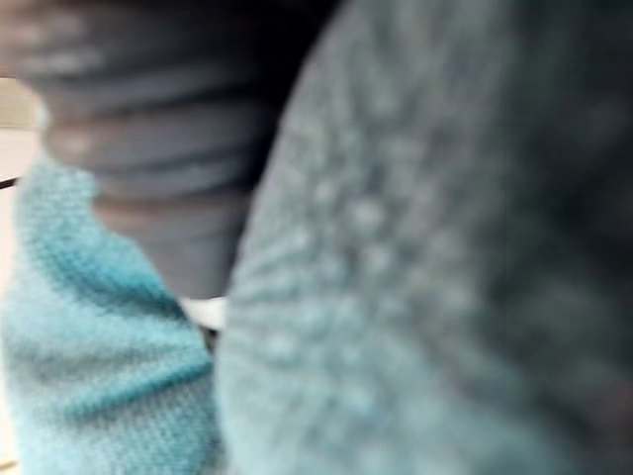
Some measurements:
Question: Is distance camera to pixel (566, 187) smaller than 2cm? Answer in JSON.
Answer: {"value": false}

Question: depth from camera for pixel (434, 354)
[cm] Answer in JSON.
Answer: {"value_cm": 5.9}

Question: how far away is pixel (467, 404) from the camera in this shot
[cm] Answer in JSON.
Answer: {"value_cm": 5.2}

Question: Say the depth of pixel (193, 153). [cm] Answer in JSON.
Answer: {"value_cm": 7.2}

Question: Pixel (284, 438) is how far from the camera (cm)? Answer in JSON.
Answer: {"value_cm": 6.1}

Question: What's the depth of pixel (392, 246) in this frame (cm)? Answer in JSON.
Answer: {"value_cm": 6.6}

